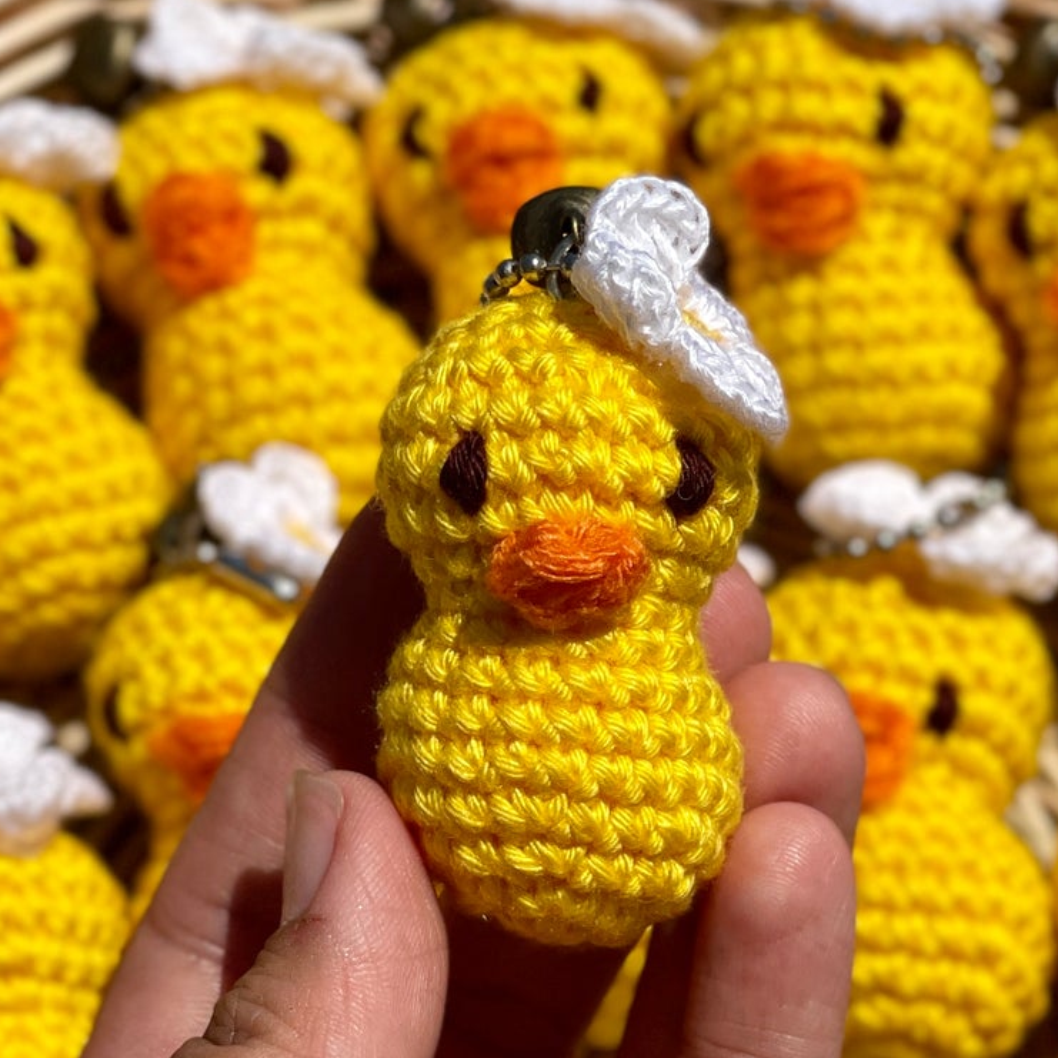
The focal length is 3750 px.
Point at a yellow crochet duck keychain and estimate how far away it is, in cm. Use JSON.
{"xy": [571, 568], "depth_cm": 31.4}
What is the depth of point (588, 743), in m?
0.320
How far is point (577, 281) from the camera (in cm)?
32.3
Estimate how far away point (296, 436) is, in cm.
41.4
